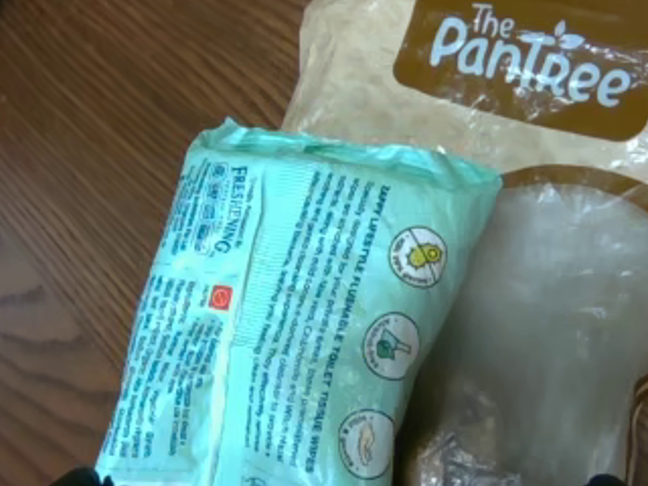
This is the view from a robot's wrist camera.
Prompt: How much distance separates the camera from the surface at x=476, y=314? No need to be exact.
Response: 16 centimeters.

